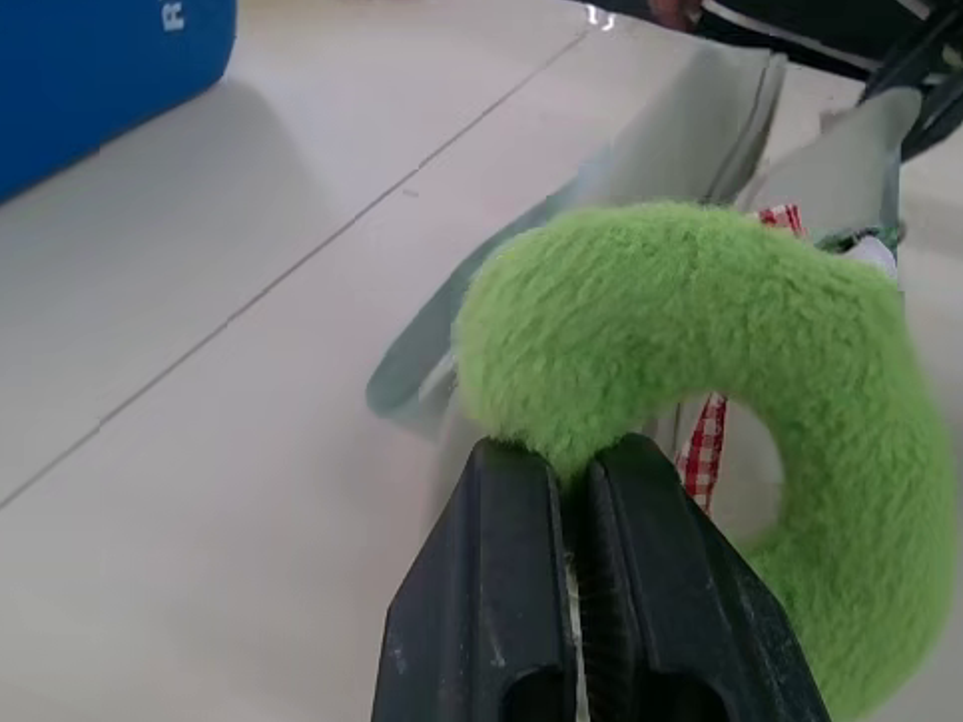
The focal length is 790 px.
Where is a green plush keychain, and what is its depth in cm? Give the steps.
Location: (742, 389)
Edge pixels: (536, 228), (953, 574)
Size in the image = sqrt((953 - 536)**2 + (574 - 228)**2) = 542 px
Physical size ~ 6.0 cm
Depth = focal length * physical size / size in the image = 790 * 6.0 / 542 = 8.7 cm
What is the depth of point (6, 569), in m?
0.26
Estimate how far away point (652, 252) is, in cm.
8.3
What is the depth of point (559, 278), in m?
0.08
